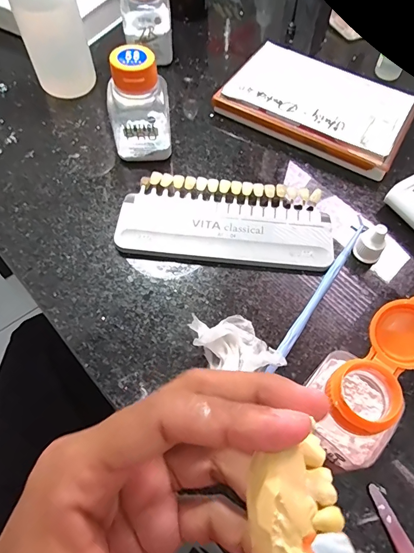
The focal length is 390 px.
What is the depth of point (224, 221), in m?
0.268
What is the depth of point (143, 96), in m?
0.261
